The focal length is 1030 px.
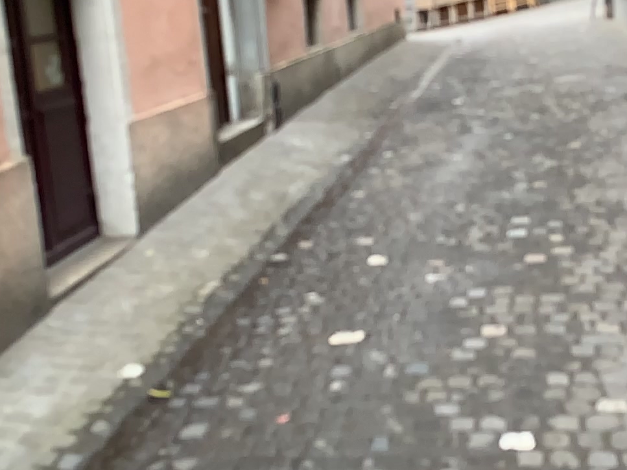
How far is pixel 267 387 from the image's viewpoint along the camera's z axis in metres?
3.51

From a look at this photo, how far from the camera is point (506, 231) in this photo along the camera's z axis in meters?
4.89

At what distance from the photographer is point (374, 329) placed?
12.8ft

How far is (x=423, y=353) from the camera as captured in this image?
11.9ft

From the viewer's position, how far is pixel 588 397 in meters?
3.17

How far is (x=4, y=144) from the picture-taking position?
4025 millimetres

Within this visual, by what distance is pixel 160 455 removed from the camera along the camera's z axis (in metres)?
3.14

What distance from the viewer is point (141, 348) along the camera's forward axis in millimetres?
3936

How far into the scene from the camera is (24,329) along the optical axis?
13.5ft
